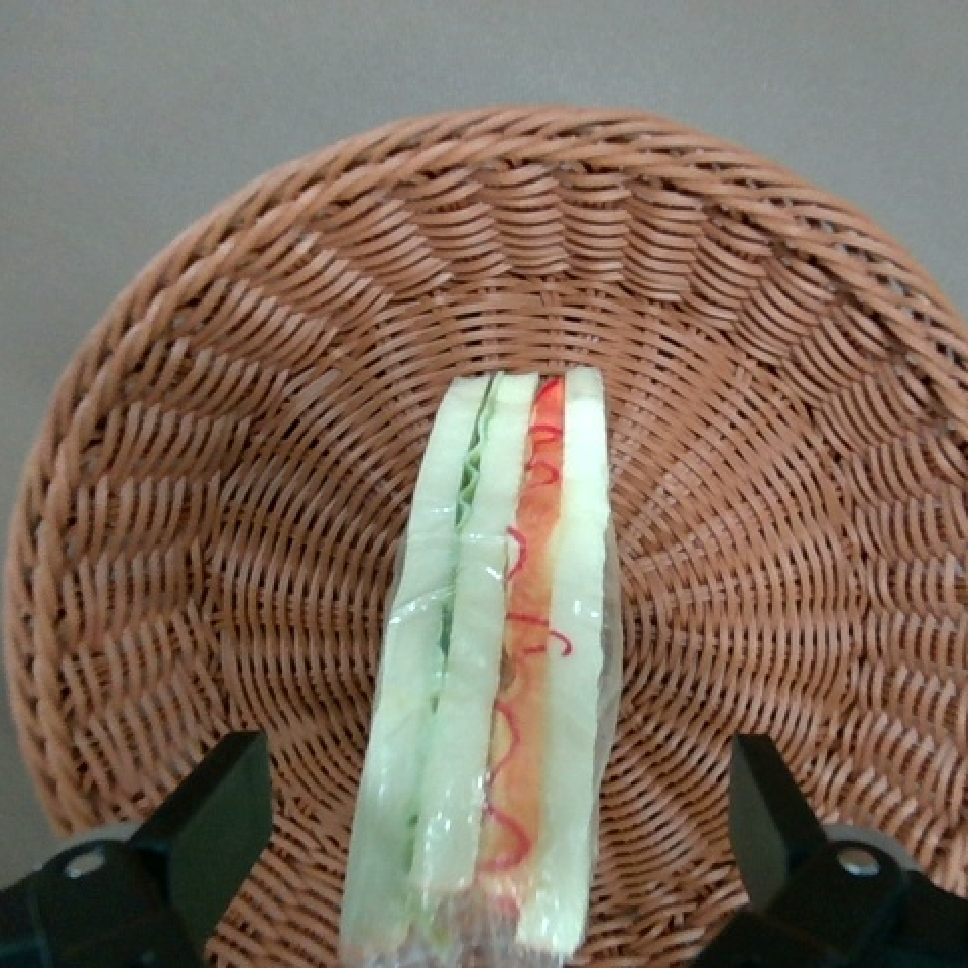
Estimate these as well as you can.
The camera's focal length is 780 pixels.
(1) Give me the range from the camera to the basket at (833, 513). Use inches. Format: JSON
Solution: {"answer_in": 10.0}
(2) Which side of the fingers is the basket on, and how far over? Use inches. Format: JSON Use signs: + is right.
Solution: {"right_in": 3.9}
